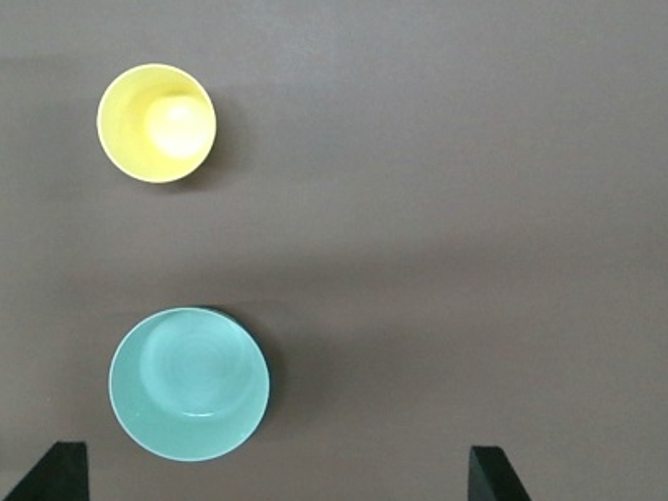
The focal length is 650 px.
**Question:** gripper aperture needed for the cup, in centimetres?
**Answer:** About 8.4 cm

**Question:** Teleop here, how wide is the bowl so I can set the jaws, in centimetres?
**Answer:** About 11.9 cm

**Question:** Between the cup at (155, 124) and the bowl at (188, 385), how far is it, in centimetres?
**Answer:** About 20.9 cm

